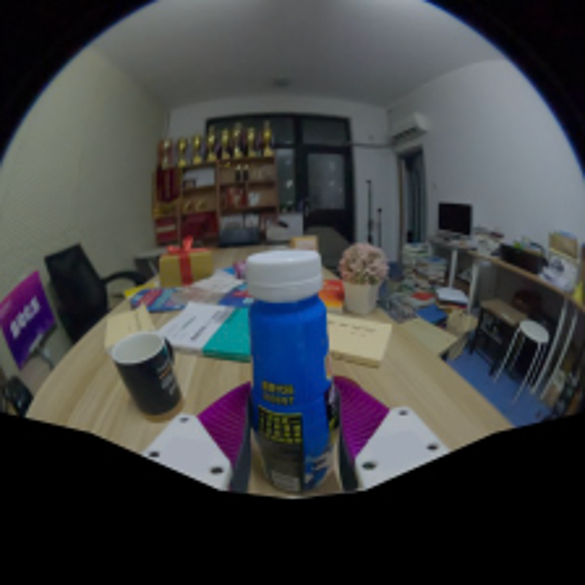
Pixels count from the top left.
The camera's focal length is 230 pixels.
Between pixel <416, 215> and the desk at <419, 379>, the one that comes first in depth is the desk at <419, 379>.
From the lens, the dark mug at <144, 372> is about 0.21m away.
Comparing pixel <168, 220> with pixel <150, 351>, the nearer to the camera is pixel <150, 351>.
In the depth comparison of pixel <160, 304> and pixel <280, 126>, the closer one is pixel <160, 304>.
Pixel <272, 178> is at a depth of 2.97m.
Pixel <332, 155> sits 3.21m from the camera.
